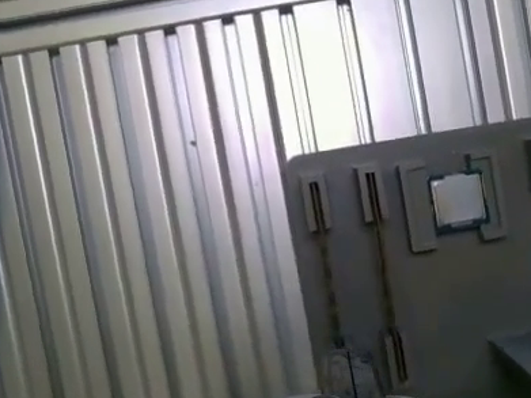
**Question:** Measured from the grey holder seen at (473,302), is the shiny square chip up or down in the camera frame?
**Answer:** up

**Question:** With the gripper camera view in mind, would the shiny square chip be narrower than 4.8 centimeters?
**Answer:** Yes.

